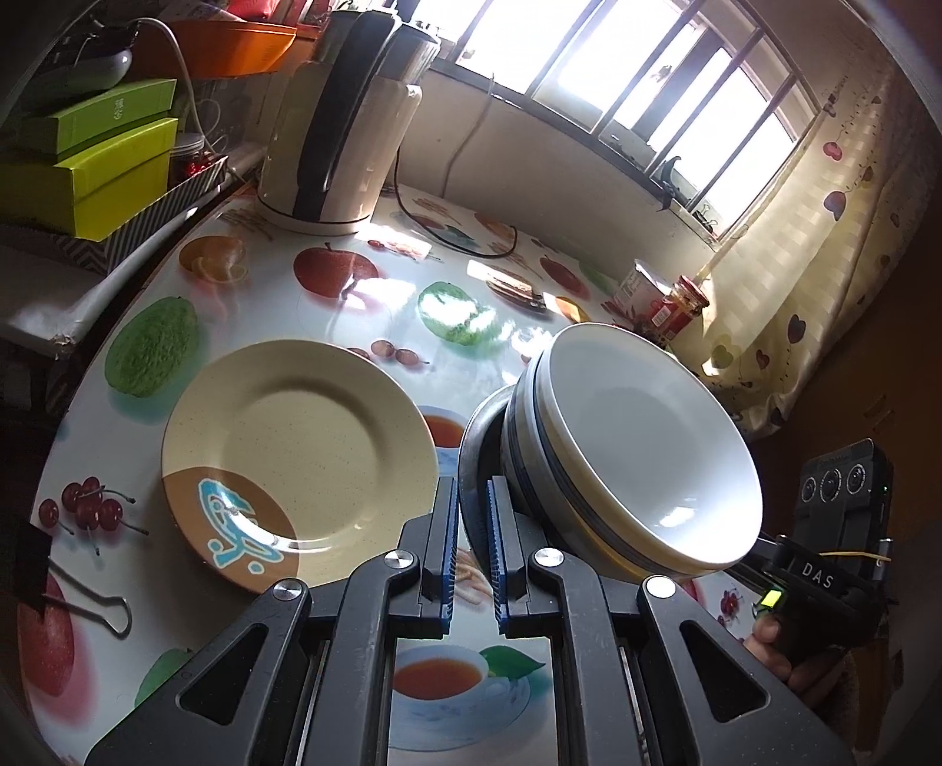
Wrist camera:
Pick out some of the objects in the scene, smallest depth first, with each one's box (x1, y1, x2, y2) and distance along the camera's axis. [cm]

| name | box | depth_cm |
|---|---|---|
| beige plate | [162, 340, 437, 592] | 17.4 |
| glass jar | [650, 276, 709, 347] | 46.1 |

